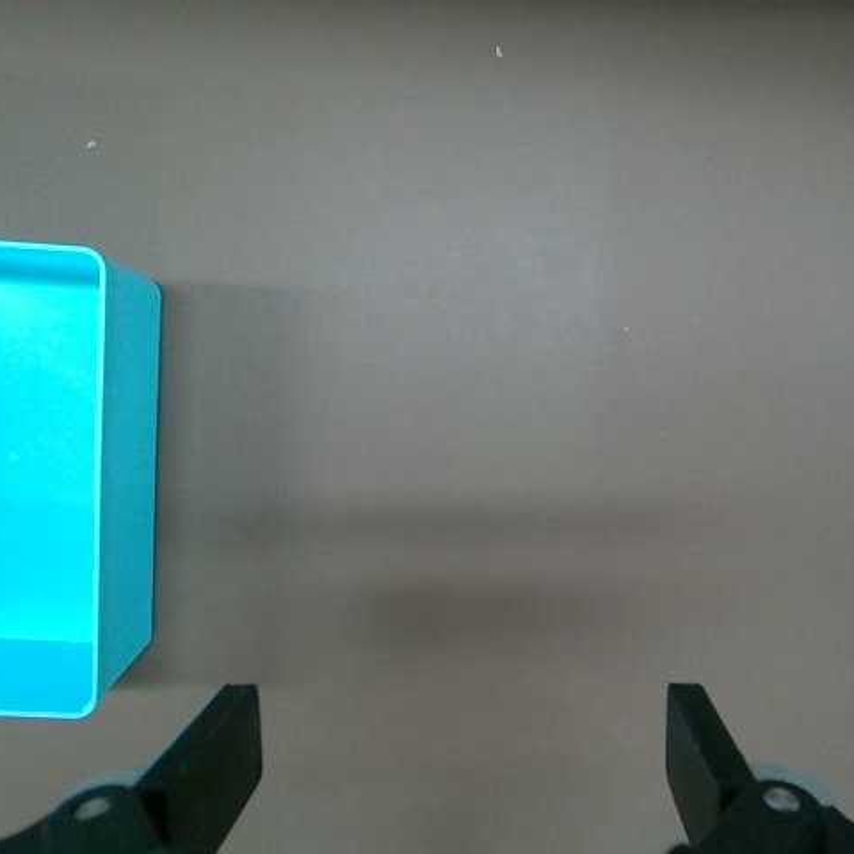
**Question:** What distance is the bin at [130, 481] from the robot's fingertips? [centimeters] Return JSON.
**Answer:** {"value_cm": 43.3}

